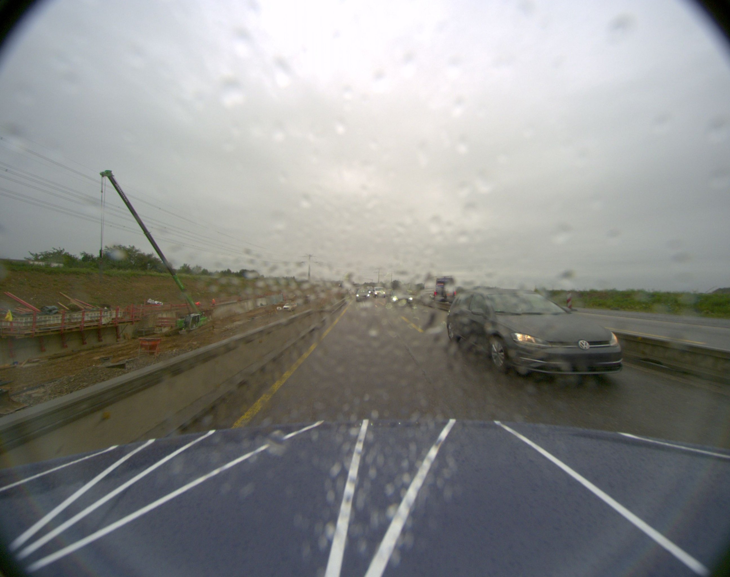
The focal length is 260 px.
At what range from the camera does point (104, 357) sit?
74.0 feet

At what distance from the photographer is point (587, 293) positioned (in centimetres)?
2523

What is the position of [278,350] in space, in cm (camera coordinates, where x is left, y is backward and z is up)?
(211, -611, -141)

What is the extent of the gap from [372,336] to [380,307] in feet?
41.5

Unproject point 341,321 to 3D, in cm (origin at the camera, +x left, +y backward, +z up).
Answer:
(130, -1361, -158)

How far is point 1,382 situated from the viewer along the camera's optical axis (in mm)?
17072

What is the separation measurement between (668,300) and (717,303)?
2599 mm

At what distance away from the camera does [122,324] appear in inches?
1208

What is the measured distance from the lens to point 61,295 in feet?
103

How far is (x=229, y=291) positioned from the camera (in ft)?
221

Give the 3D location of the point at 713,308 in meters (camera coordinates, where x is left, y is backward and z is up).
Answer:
(-20.44, -15.10, -1.04)

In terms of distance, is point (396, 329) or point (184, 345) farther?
point (184, 345)

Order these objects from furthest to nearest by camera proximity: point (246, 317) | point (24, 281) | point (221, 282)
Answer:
1. point (221, 282)
2. point (246, 317)
3. point (24, 281)

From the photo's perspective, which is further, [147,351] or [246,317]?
[246,317]

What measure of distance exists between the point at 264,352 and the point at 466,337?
14.6 feet

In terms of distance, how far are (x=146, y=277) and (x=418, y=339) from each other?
57946 mm

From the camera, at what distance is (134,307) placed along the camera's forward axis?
108 feet

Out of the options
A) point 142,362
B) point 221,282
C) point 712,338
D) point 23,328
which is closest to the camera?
point 712,338

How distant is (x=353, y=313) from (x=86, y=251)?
249 ft

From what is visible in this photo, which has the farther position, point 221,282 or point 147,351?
point 221,282

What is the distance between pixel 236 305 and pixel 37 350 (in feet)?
122

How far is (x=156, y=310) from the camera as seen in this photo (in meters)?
36.4

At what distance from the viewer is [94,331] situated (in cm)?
2953
